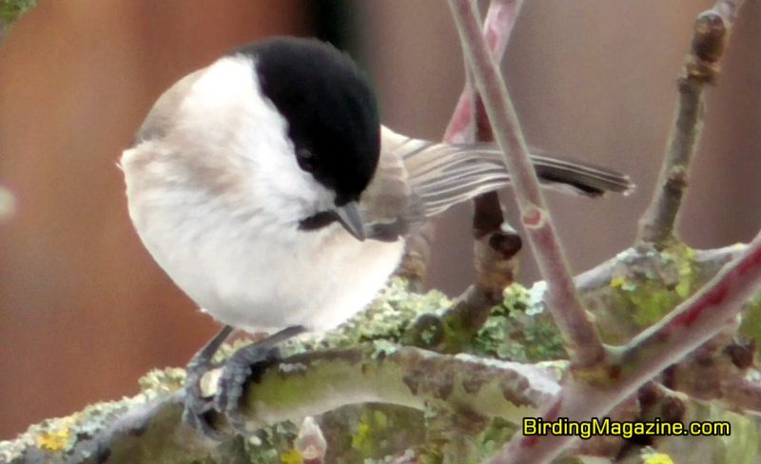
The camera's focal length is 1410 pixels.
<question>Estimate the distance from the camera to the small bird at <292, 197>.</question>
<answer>26.6 cm</answer>
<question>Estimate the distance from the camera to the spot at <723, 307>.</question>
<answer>17.4 cm</answer>
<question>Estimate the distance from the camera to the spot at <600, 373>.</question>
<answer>18.0 cm</answer>
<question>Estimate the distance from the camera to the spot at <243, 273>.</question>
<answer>26.8 cm</answer>
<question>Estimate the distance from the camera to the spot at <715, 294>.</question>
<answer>17.5 cm</answer>
